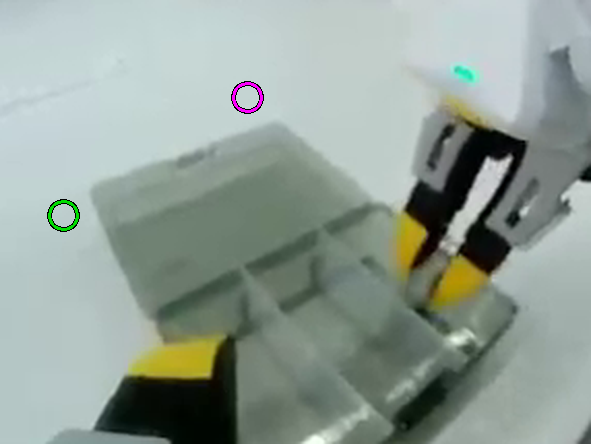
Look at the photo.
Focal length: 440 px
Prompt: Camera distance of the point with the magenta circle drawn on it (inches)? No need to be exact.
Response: Around 18 in

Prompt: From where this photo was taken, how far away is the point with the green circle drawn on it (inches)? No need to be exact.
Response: Around 13 in

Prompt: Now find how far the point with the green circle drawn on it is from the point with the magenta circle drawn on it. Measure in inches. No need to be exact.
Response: Around 9 in

